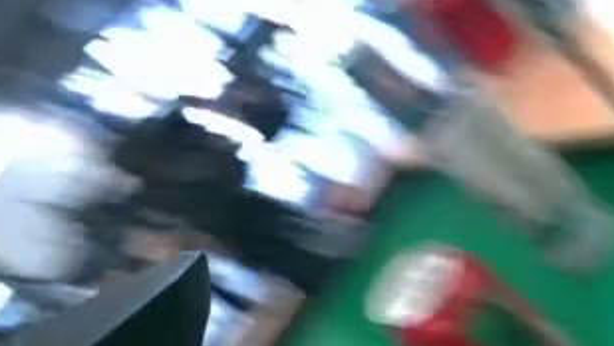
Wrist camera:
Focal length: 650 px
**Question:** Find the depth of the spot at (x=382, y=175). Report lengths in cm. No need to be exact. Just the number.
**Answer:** 88

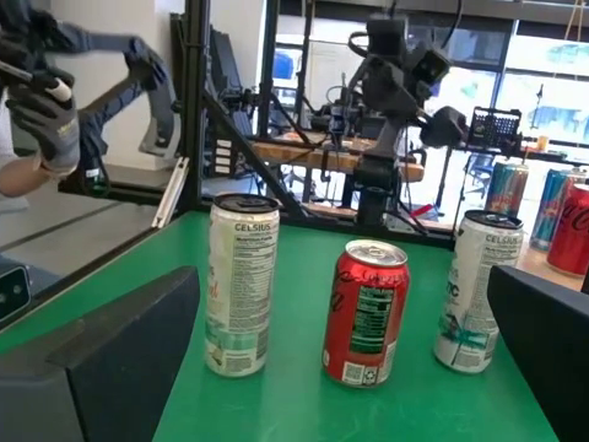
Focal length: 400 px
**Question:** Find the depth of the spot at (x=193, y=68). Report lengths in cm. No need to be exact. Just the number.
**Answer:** 77

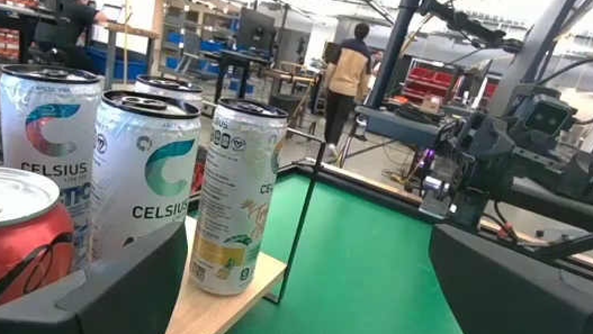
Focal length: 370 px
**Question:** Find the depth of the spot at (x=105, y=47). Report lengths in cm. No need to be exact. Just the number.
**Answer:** 371

